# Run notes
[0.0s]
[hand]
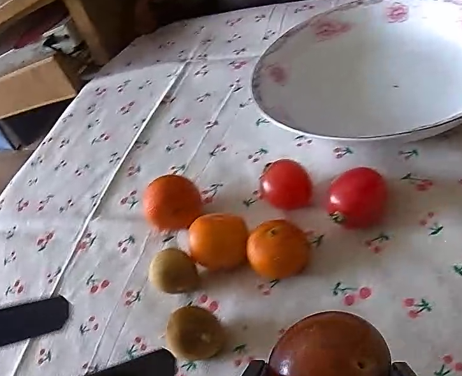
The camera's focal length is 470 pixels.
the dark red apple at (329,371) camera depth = 12.0 centimeters
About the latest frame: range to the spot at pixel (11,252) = 34.6 centimeters
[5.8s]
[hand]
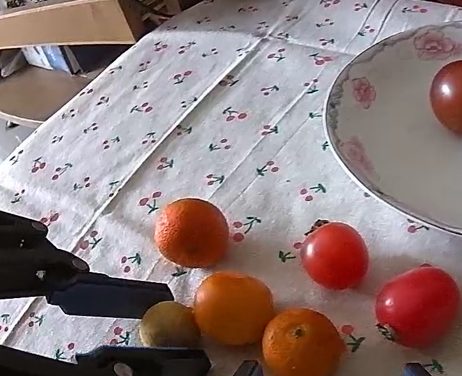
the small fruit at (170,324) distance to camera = 19.3 centimeters
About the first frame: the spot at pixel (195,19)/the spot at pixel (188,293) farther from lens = the spot at pixel (195,19)
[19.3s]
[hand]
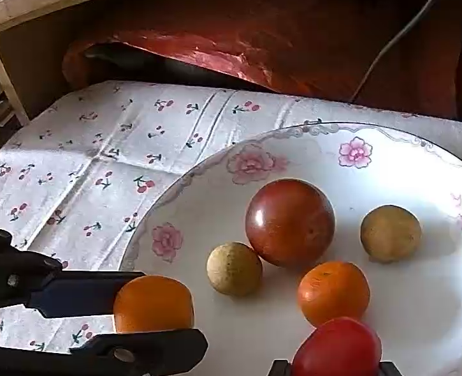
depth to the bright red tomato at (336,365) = 13.3 centimeters
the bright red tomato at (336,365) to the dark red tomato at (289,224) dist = 8.6 centimeters
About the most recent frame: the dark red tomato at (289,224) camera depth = 21.0 centimeters
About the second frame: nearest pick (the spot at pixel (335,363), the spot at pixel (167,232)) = the spot at pixel (335,363)
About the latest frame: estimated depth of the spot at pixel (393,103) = 35.5 centimeters
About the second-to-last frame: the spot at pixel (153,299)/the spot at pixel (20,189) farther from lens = the spot at pixel (20,189)
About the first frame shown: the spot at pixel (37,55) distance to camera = 52.2 centimeters
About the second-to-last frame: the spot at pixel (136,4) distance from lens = 43.5 centimeters
